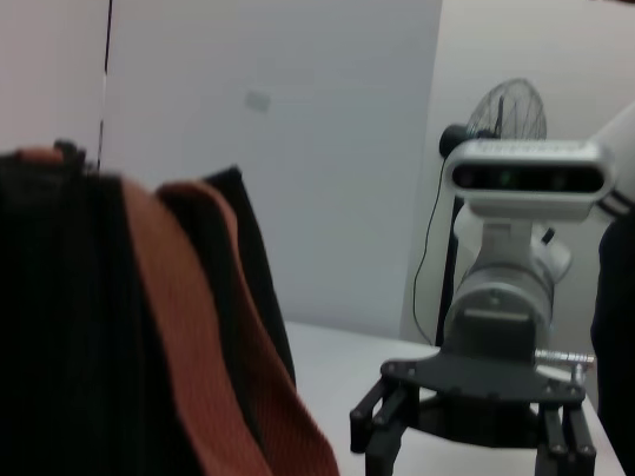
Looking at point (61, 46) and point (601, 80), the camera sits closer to point (61, 46).
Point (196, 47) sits eighty-four centimetres from the camera.
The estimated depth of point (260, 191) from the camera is eighty-five centimetres.
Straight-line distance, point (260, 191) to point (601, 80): ninety-nine centimetres.
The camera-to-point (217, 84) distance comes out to eighty-five centimetres.
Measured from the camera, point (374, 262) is eighty-four centimetres away.
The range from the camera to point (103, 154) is eighty-nine centimetres.
